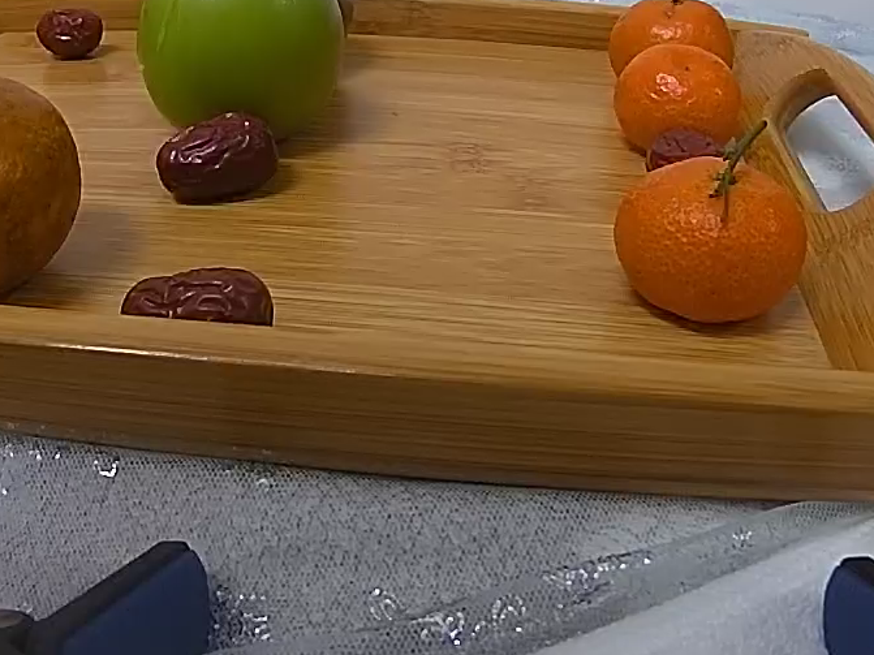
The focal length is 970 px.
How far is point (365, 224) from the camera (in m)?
0.232
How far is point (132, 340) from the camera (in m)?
0.154
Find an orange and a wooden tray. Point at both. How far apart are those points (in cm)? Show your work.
Orange: pixel (672, 86), depth ~ 26.6 cm
Wooden tray: pixel (470, 309), depth ~ 20.3 cm
Gap in the image plane ~ 8.4 cm
Depth gap = 26.6 - 20.3 = 6.3 cm
Total distance = sqrt(gap in the image plane**2 + depth gap**2) = sqrt(8.4**2 + 6.3**2) = 10.5 cm
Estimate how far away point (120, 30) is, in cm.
36.6
